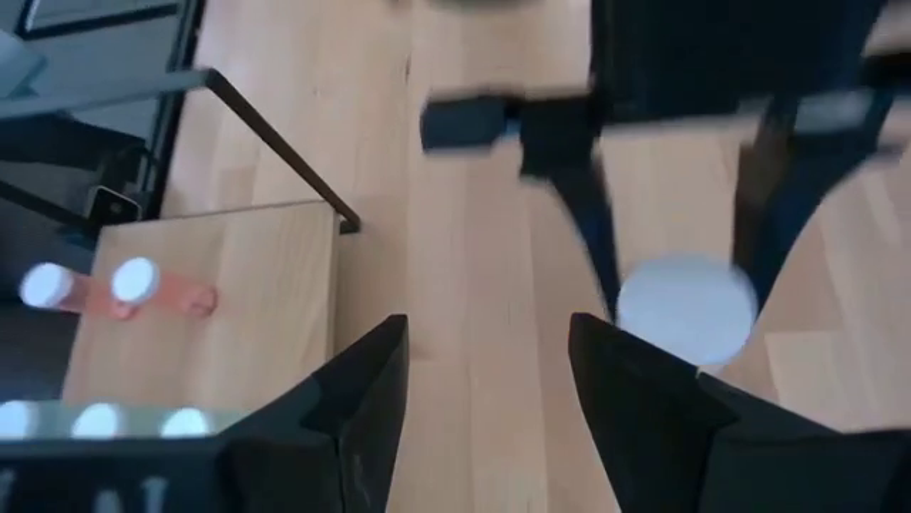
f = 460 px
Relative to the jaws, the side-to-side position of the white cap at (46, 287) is twenty-six centimetres left.
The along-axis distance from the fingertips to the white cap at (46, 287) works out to sixteen centimetres.
